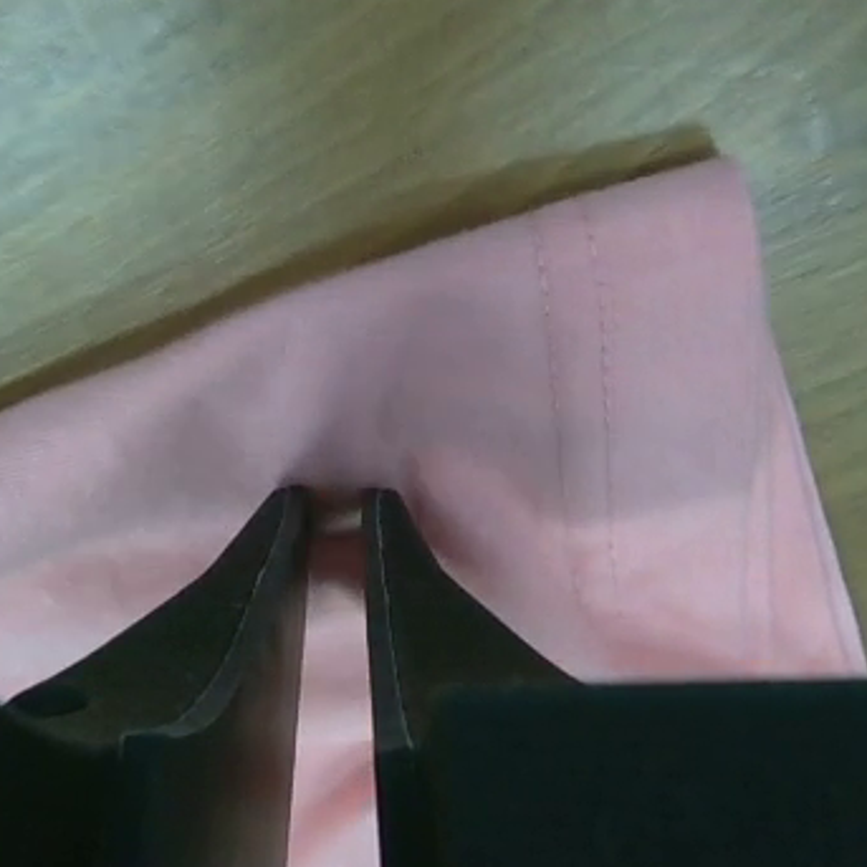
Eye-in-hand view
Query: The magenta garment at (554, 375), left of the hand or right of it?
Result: Looks like right.
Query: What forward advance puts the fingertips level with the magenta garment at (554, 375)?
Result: 0.3 inches ahead.
